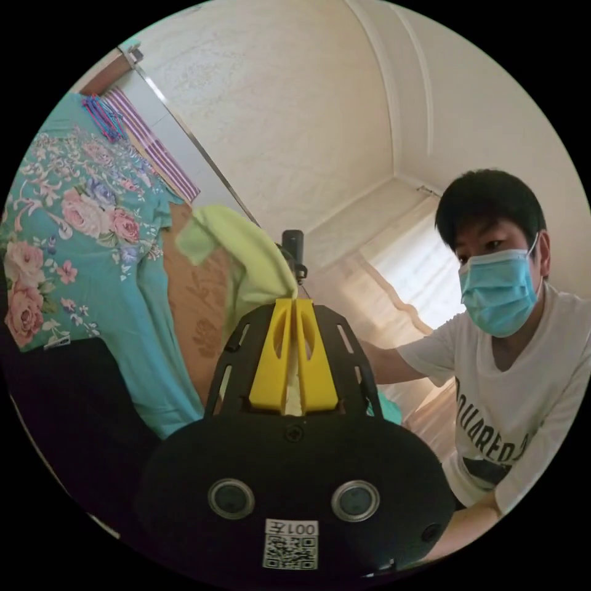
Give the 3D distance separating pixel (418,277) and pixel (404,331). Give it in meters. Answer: 0.600 m
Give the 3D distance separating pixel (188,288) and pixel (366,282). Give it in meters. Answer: 1.645 m
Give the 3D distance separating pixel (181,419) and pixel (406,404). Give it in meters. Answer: 1.680 m
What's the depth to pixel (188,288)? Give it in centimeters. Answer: 58.9 cm
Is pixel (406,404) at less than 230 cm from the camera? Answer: Yes
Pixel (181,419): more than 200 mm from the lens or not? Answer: Yes
